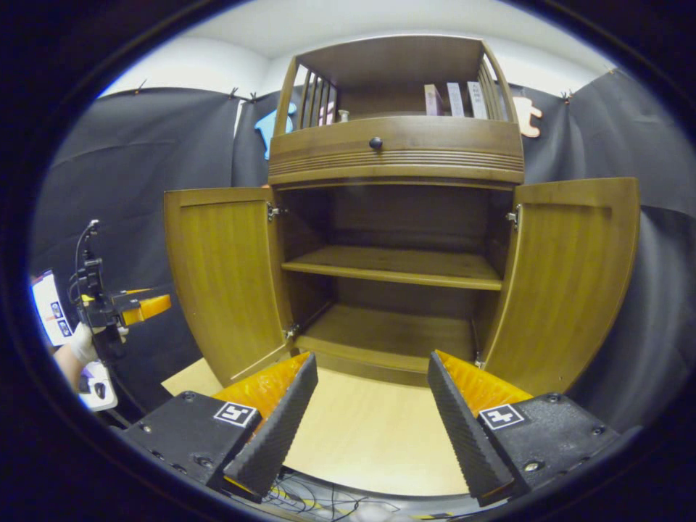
Estimate the real-world distance between the top shelf at (x=402, y=103) and the cabinet at (x=395, y=145).
Options: 98 cm | 31 cm | 55 cm
55 cm
Estimate the real-world distance between the surface at (x=431, y=434) and the surface at (x=228, y=366).
Options: 53 cm | 77 cm
53 cm
Estimate the real-world distance between the surface at (x=426, y=293) and the surface at (x=449, y=217).
Options: 342 cm | 34 cm | 159 cm | 74 cm
34 cm
Estimate the real-world distance between the surface at (x=391, y=429) and the surface at (x=433, y=291).
Options: 59 cm | 124 cm
59 cm
Is the cabinet at (x=395, y=145) at a shallower depth than the top shelf at (x=402, y=103)?
Options: Yes | No
Yes
